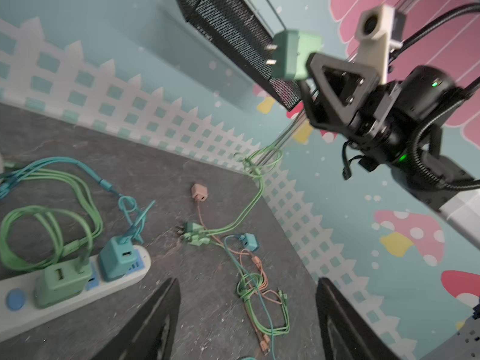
Operator: After a horizontal flip of this photo, the teal plug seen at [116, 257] would be on which side of the gripper: left or right?
Robot: right
Operator: A vertical line sweeps across the photo from right to left. Which does it reach last, the teal plug or the round blue switch?
Robot: the round blue switch
